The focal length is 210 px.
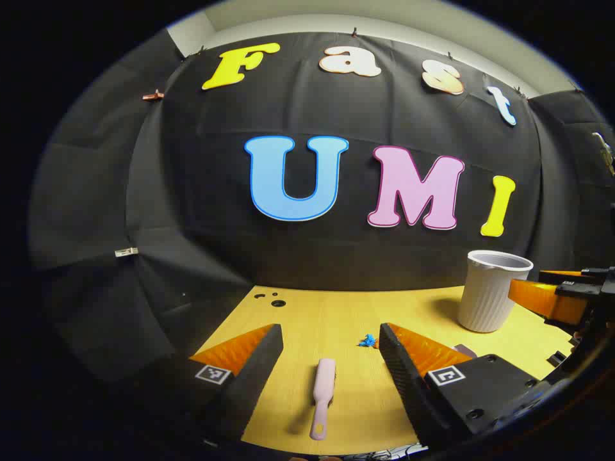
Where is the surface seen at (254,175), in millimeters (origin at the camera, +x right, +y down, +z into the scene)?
(-172, -198, 623)

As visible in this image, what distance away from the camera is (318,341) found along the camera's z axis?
1.487 ft

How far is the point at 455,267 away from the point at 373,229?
1.272ft

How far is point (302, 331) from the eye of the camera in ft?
1.63

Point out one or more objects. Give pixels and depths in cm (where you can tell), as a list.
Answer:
- small pink broom (323, 396)
- bin (491, 289): 32.7 cm
- yellow desktop (328, 314): 58.9 cm

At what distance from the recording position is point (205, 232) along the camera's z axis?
686mm

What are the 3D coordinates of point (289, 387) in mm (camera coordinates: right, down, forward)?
(-46, 348, 290)

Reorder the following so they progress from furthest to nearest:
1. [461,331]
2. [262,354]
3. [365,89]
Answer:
1. [365,89]
2. [461,331]
3. [262,354]

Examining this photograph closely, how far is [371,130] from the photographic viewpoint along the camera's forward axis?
561 millimetres

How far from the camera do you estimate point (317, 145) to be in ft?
1.93

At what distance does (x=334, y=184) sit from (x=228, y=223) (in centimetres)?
38.5

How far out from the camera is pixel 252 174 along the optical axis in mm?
622

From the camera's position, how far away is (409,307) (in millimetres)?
580

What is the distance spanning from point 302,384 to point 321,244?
47.9 cm

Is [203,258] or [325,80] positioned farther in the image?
[203,258]

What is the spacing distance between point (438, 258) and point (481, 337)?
14.76 inches

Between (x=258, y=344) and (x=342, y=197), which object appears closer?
(x=258, y=344)

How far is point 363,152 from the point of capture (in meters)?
0.59
